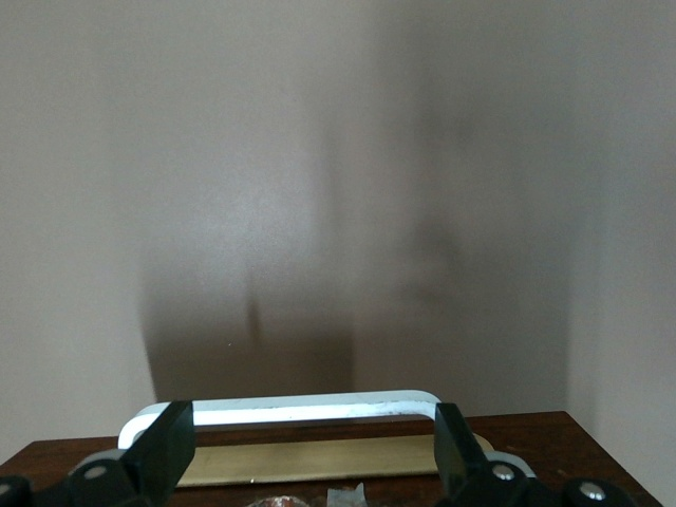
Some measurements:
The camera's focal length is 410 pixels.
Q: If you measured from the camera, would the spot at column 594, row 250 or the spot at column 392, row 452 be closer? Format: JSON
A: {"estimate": "spot at column 392, row 452"}
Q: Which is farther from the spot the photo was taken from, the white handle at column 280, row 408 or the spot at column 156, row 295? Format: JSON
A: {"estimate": "spot at column 156, row 295"}
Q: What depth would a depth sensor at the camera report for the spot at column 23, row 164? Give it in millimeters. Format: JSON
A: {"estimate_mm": 316}
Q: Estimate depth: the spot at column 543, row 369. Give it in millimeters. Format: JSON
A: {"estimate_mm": 348}
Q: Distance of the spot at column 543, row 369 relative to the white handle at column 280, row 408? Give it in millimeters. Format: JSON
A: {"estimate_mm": 250}
